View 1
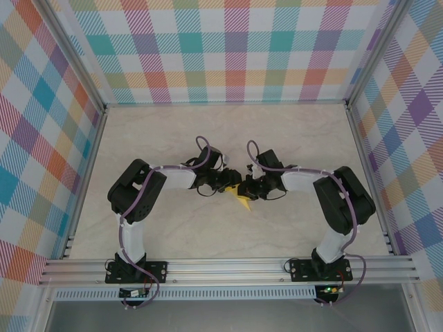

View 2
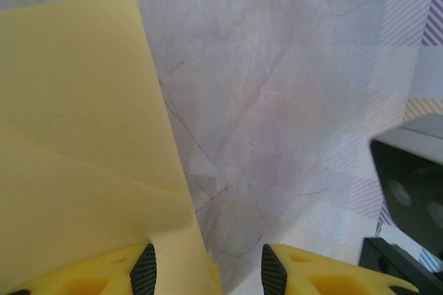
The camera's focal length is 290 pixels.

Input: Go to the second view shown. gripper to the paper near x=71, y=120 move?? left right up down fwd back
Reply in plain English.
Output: Seen from the gripper's frame, the fingertips reach the paper near x=71, y=120 by moving 3.2 centimeters left, 4.9 centimeters up and 0.5 centimeters back.
